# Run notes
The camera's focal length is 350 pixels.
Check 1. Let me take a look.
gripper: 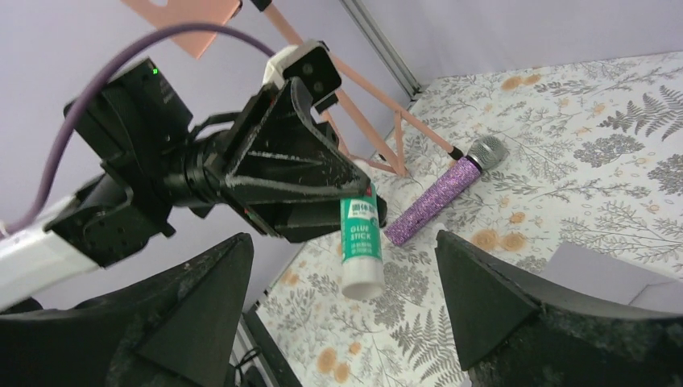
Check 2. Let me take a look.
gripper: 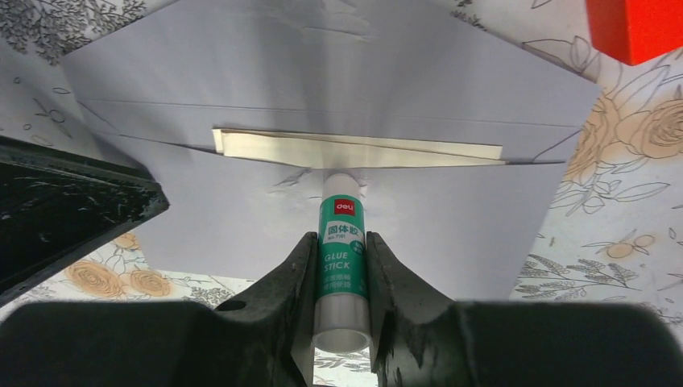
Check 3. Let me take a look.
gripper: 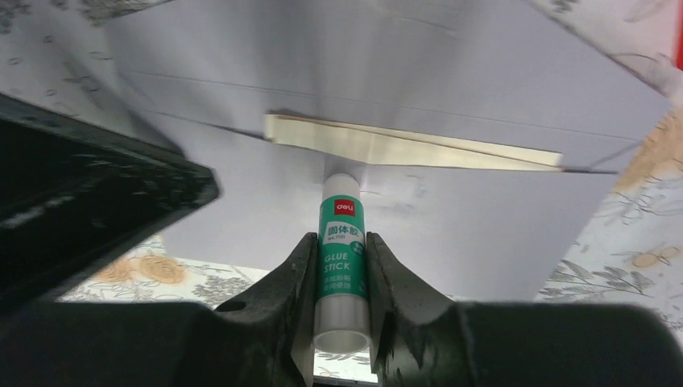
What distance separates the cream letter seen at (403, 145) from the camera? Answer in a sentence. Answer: From the look of it, the cream letter seen at (403, 145) is 15.3 cm from the camera.
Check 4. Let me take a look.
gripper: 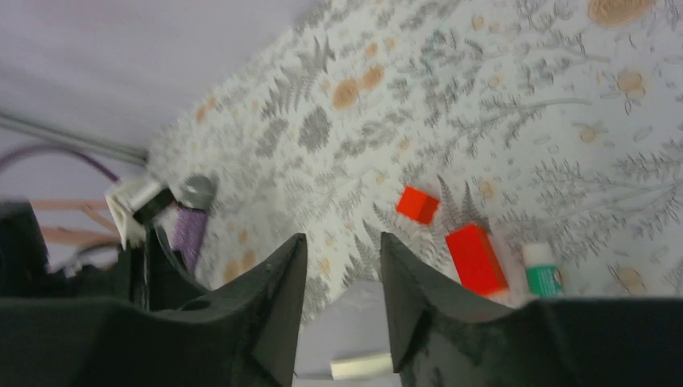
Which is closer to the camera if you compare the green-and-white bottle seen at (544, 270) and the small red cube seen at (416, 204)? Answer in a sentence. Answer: For the green-and-white bottle seen at (544, 270) versus the small red cube seen at (416, 204), closer to the camera is the green-and-white bottle.
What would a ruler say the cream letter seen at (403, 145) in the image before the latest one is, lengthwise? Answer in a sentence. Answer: The real-world length of the cream letter seen at (403, 145) in the image before the latest one comes to approximately 13.3 cm.
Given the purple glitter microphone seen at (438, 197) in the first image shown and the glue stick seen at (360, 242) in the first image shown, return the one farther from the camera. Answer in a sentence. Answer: Depth comparison of the purple glitter microphone seen at (438, 197) in the first image shown and the glue stick seen at (360, 242) in the first image shown: the farther is the purple glitter microphone.
